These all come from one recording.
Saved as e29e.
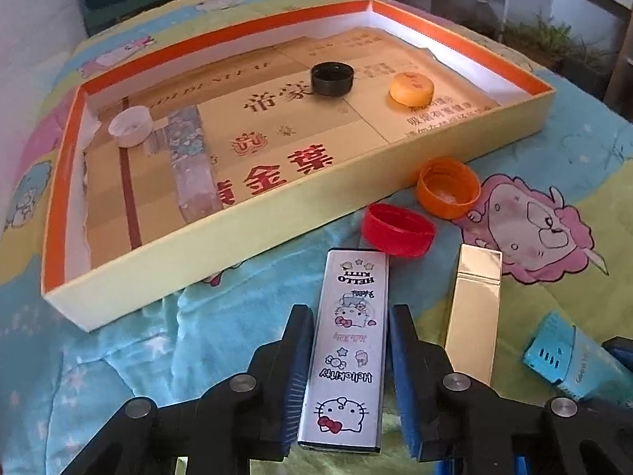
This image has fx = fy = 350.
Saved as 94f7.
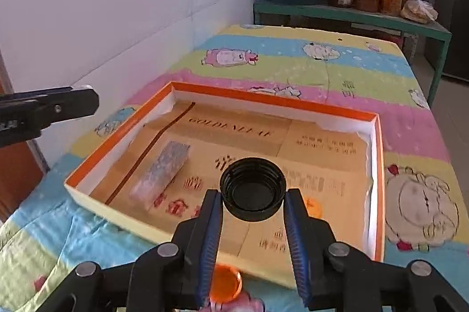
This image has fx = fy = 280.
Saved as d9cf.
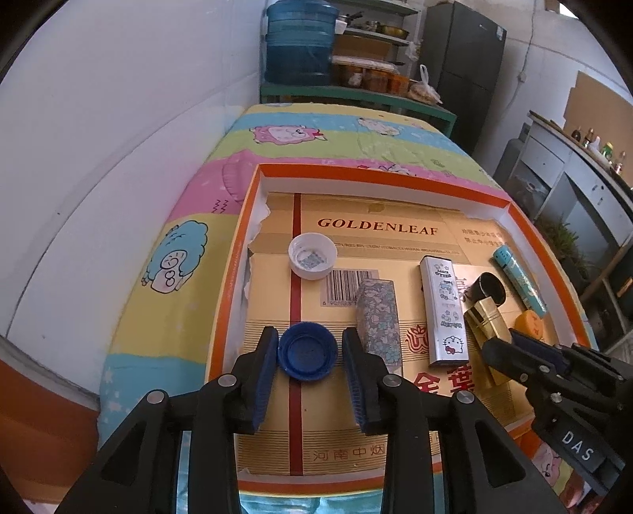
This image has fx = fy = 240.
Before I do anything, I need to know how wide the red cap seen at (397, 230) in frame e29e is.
29 millimeters.
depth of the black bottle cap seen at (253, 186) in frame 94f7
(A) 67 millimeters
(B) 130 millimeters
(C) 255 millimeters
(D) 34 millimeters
B
